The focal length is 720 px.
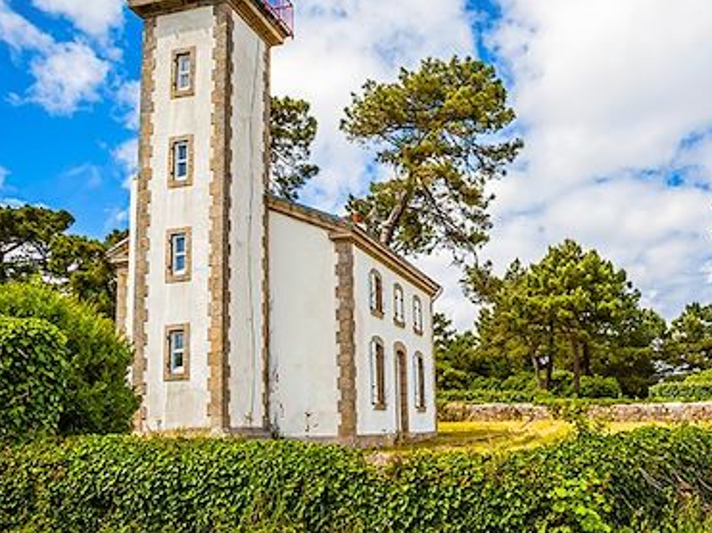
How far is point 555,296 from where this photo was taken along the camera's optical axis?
3846 centimetres

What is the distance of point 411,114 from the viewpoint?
30.9 metres

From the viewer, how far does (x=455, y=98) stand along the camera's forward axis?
29416 mm

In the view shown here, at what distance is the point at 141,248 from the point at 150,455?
1212cm

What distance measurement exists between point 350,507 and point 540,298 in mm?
33510

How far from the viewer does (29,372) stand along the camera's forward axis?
9.62 metres

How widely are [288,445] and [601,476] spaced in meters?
3.39

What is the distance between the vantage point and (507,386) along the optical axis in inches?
1551

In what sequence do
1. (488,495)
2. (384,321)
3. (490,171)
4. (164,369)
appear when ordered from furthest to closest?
(490,171)
(384,321)
(164,369)
(488,495)

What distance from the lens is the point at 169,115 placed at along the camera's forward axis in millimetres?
20338

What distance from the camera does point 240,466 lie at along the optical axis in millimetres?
7699

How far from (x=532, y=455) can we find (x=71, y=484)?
5.19m

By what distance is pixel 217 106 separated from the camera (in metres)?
19.7

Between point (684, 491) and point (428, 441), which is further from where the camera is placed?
point (428, 441)

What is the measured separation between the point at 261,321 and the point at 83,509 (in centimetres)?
1192

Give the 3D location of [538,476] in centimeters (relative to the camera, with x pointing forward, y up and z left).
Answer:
(647, -198, -172)

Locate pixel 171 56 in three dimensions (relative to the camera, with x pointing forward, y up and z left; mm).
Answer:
(20573, 5587, 4787)

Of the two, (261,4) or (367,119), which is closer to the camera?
(261,4)

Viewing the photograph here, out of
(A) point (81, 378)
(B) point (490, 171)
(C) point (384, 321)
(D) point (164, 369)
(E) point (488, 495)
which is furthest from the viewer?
(B) point (490, 171)

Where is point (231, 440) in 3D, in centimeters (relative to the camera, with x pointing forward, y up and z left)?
(867, -207, 143)

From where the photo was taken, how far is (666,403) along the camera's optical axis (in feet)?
91.4

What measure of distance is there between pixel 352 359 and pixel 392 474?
13.2 m

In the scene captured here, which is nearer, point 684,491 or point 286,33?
point 684,491
